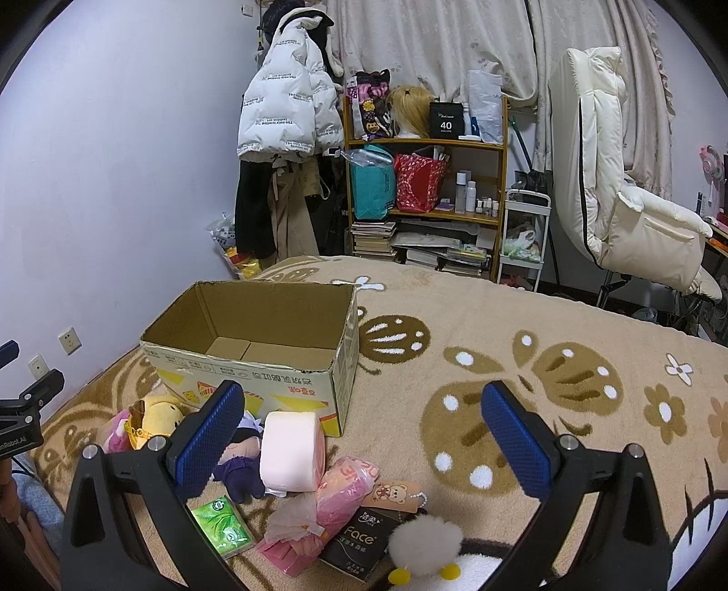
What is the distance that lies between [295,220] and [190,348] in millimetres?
996

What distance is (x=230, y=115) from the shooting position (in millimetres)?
1092

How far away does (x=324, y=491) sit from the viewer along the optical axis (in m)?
0.205

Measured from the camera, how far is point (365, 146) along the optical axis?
1.095 meters

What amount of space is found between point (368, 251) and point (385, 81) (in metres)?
0.811

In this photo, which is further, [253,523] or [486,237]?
[486,237]

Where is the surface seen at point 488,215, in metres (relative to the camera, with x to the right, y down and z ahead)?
(0.555, -0.381, 1.115)

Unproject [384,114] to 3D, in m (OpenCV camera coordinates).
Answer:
(0.094, -0.831, 1.042)

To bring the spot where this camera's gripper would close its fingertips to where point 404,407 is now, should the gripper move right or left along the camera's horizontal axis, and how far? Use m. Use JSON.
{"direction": "right", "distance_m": 0.048}

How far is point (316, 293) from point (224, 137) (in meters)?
1.291

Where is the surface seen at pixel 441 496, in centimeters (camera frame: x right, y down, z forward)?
(7.6, 18.9, 21.7)

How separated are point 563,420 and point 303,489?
30.8cm

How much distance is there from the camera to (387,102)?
40.02 inches

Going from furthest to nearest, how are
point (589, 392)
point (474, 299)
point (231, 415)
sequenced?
point (474, 299)
point (589, 392)
point (231, 415)

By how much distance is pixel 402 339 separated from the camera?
419 mm

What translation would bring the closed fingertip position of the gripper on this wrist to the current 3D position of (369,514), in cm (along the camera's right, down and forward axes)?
(0.5, 14.7, 6.2)

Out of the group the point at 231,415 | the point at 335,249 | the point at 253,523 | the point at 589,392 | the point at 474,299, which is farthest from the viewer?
the point at 335,249

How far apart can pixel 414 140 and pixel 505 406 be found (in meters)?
1.190

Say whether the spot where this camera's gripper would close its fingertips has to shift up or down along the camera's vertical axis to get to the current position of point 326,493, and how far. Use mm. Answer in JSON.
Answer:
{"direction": "down", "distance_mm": 131}

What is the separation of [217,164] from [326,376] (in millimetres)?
1363

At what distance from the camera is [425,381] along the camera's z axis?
1.138 feet

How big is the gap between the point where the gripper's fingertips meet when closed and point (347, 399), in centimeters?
19.5

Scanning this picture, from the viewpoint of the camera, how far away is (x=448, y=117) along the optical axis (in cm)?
92.7

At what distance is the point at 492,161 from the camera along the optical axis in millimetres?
1124

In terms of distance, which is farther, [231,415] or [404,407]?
[404,407]

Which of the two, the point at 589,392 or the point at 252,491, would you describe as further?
the point at 589,392

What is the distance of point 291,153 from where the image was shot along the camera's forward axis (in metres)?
1.014
